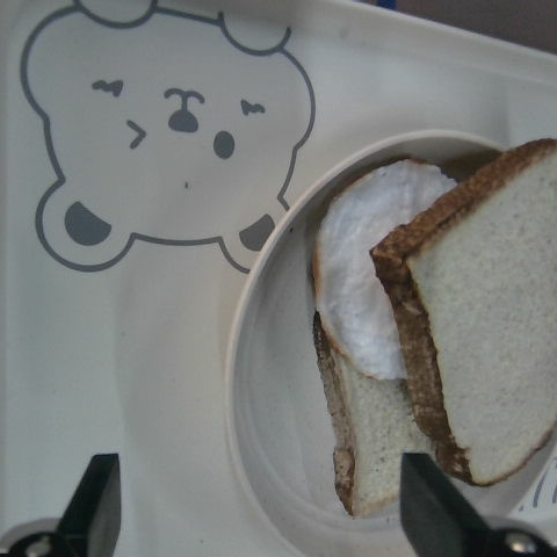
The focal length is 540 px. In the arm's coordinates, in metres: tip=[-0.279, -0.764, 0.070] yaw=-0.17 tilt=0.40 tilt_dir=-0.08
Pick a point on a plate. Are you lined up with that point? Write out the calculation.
Plate: at (280, 434)
Going straight down, the gripper lands at: (186, 411)
Error right in the image: about 0.042 m
Error up in the image: about -0.017 m
Image right, in the arm's axes = (cos(yaw), sin(yaw)) = (cos(-0.17), sin(-0.17)) = (0.986, -0.169)
Image up, in the arm's axes = (-sin(yaw), cos(yaw)) = (0.169, 0.986)
Move = error right * image right + error up * image up = 0.042 * (0.986, -0.169) + (-0.017) * (0.169, 0.986) = (0.039, -0.024) m
New position = tip + move = (-0.279, -0.764) + (0.039, -0.024) = (-0.240, -0.788) m
Distance to move = sqrt(0.039^2 + (-0.024)^2) = 0.046 m
Lined up (within 0.02 m)? 0.046 >= 0.02, so no
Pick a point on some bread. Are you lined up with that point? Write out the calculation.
Bread: at (479, 277)
Going straight down, the gripper lands at: (186, 411)
Error right in the image: about 0.107 m
Error up in the image: about 0.052 m
Image right, in the arm's axes = (cos(yaw), sin(yaw)) = (cos(-0.17), sin(-0.17)) = (0.986, -0.169)
Image up, in the arm's axes = (-sin(yaw), cos(yaw)) = (0.169, 0.986)
Move = error right * image right + error up * image up = 0.107 * (0.986, -0.169) + 0.052 * (0.169, 0.986) = (0.114, 0.033) m
New position = tip + move = (-0.279, -0.764) + (0.114, 0.033) = (-0.165, -0.731) m
Distance to move = sqrt(0.114^2 + 0.033^2) = 0.119 m
Lined up (within 0.02 m)? 0.119 >= 0.02, so no
